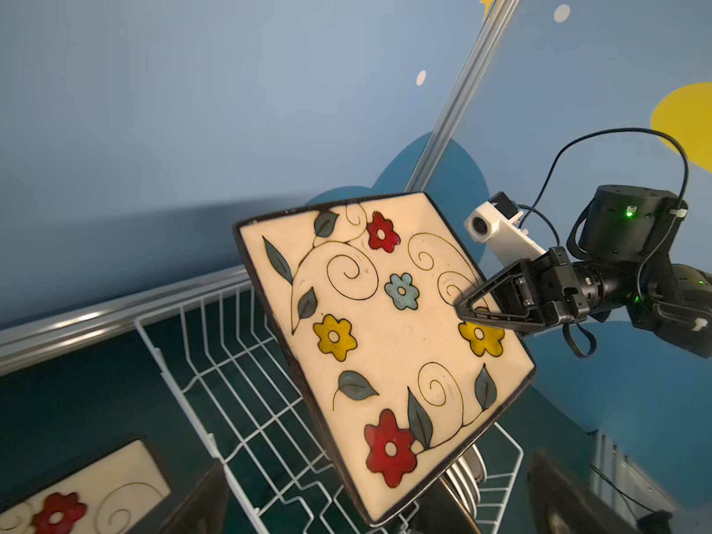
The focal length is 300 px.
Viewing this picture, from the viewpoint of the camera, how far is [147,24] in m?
0.266

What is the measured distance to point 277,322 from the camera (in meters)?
0.211

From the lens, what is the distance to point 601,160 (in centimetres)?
56.7

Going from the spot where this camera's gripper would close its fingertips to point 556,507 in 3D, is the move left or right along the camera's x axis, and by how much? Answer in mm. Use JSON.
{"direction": "right", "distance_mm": 45}

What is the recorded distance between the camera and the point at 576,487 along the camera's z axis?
0.065m

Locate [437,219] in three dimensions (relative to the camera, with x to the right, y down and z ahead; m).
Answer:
(0.093, -0.049, 0.333)

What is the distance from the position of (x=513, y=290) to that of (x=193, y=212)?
0.400 meters

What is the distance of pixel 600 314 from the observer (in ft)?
0.982

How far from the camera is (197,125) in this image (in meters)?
0.345

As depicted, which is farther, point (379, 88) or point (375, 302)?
point (379, 88)

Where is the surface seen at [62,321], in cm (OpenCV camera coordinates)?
(-30.6, 5.3, 33.1)

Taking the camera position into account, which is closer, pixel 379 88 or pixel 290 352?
pixel 290 352

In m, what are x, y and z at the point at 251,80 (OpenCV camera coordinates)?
(-0.115, -0.194, 0.351)

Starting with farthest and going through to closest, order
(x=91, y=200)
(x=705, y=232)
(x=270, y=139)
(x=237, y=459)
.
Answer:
(x=705, y=232), (x=270, y=139), (x=237, y=459), (x=91, y=200)

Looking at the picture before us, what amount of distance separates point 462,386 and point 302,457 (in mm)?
270

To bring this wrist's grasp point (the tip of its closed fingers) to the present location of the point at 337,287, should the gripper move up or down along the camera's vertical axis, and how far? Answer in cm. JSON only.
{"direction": "up", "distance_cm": 3.9}

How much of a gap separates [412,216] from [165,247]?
0.330m

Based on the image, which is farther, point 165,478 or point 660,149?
point 660,149

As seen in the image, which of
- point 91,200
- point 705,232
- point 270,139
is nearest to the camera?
point 91,200

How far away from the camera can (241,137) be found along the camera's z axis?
38.9cm

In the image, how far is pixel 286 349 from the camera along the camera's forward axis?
0.208 metres

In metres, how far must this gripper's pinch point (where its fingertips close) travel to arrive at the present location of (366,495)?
0.114

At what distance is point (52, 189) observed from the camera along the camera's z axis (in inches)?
11.62

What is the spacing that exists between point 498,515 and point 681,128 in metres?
0.743

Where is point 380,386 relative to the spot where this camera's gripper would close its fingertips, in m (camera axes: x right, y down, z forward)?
(0.012, 0.027, 0.122)

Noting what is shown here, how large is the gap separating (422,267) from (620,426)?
0.720m

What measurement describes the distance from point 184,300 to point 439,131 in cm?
63.3
